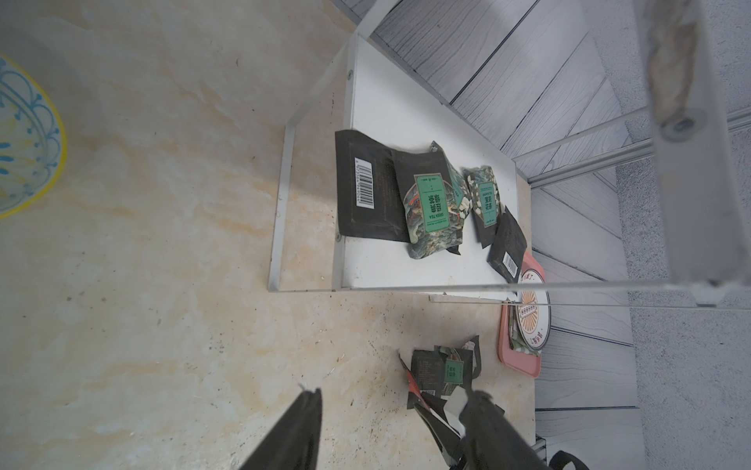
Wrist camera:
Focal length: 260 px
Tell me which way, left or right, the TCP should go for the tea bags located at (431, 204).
The tea bags located at (431, 204)? right.
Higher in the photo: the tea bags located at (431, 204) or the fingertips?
In the photo, the tea bags located at (431, 204) appears higher than the fingertips.
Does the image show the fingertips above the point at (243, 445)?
Yes.
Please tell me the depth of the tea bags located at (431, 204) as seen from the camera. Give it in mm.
The tea bags located at (431, 204) sits about 240 mm away.
